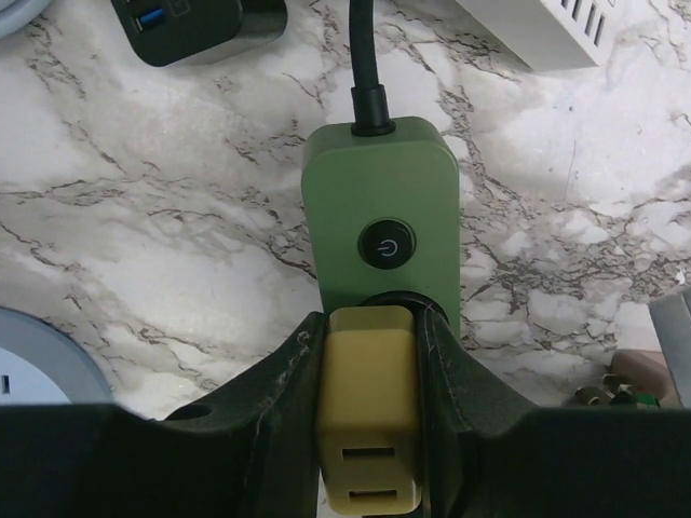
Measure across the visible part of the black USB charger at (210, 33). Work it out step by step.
Real span ≈ 5.6 cm
Edge pixels: (125, 33), (282, 33)
Span in the image = 282 - 125 = 157 px
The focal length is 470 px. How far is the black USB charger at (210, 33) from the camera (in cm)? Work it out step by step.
Distance = focal length · real span / span in the image = 470 · 5.6 / 157 = 16.8 cm
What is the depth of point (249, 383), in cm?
8.8
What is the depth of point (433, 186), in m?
0.133
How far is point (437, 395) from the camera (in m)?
0.084
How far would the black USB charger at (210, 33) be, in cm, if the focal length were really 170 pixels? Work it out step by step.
Distance = focal length · real span / span in the image = 170 · 5.6 / 157 = 6.1 cm
